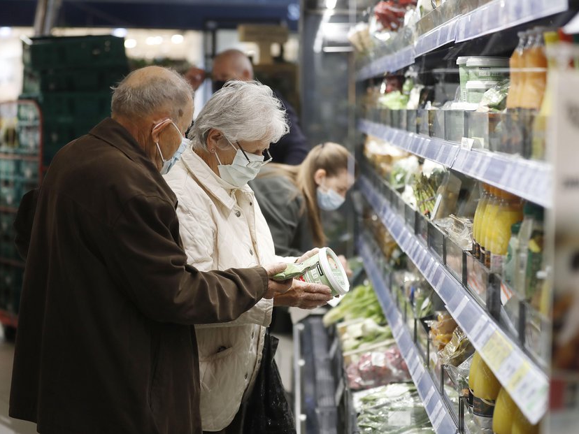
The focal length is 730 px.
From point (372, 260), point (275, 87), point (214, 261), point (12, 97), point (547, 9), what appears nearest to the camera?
point (547, 9)

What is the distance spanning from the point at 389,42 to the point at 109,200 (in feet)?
6.79

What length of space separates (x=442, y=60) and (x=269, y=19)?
925 centimetres

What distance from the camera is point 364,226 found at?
16.6ft

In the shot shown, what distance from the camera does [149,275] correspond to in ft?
5.87

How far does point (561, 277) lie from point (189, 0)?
1145 cm

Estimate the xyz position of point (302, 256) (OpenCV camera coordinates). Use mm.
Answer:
(45, 140, 2546)

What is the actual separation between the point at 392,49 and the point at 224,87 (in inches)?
50.4

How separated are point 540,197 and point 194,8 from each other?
1121 cm

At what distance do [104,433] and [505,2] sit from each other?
1.44 metres

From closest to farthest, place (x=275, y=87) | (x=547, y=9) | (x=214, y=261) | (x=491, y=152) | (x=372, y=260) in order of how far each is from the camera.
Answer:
(x=547, y=9) < (x=491, y=152) < (x=214, y=261) < (x=372, y=260) < (x=275, y=87)

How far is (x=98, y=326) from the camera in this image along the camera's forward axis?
1.88m

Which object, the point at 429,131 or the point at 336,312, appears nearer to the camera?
the point at 429,131

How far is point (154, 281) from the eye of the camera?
1.79m

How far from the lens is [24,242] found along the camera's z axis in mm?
2356

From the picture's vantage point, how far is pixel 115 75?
5251 mm

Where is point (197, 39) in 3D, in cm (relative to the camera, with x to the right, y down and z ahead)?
(-150, -290, 1183)

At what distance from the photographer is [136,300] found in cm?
187

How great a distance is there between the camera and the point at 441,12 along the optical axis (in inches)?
90.0

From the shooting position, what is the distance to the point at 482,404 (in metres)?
1.92

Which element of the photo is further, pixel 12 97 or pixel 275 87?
pixel 12 97

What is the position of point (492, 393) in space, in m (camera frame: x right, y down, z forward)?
(0.53, 0.46, 1.91)

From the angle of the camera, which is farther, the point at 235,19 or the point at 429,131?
the point at 235,19
